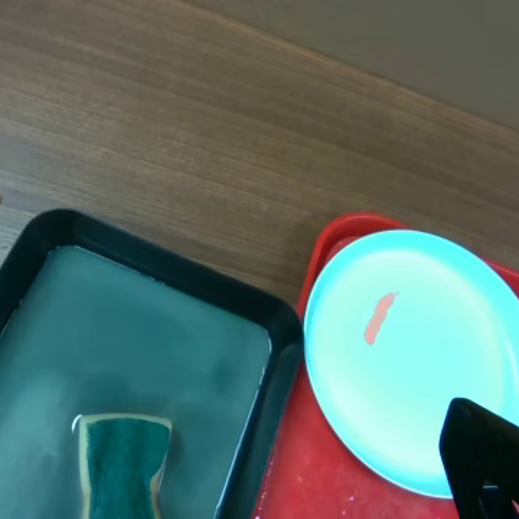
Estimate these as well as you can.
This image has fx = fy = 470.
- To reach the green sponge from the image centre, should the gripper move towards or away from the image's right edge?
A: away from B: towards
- A
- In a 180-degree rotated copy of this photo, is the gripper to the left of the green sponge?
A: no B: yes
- B
